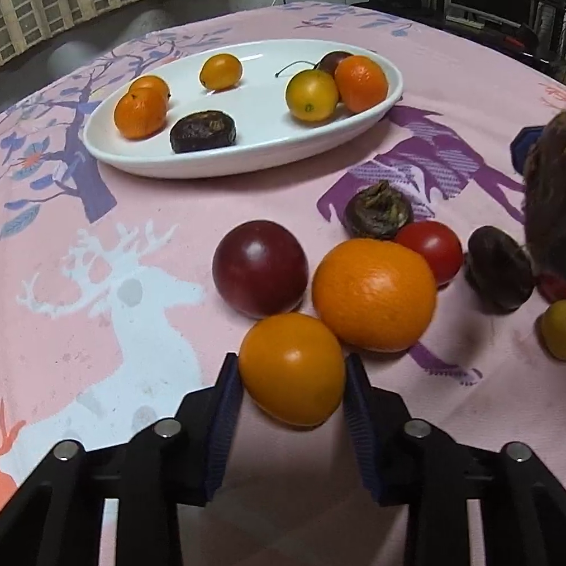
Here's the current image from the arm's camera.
Q: How wide is the small orange citrus at column 291, row 368, for grasping purposes? (Unit: m)
A: About 0.038 meters across.
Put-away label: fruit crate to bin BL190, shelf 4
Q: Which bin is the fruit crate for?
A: The fruit crate goes to bin BL190.
Q: Camera distance of the white oval plate at column 241, row 158? (Unit: m)
A: Roughly 0.166 meters from the viewpoint.
Q: Find which of the pink deer-print tablecloth at column 17, row 259 and the small orange citrus at column 291, row 368 lies farther from the camera.
A: The pink deer-print tablecloth is further away.
Q: Can you estimate how far the white oval plate at column 241, row 158 is from the larger orange at column 375, row 293? (Unit: m)
A: Best guess: 0.102 meters.
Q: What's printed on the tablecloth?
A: Deer and trees
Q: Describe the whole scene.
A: A black gripper is around a yellow-orange fruit on a pink printed tablecloth. Next to it are an orange, a dark red round fruit, a small red fruit and some dark, wrinkled items. Behind them, a white oval plate holds more small fruits and a dark wrinkled item.
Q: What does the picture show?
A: A two-fingered gripper is at a yellow-orange fruit on a table with assorted fruits and a white plate.
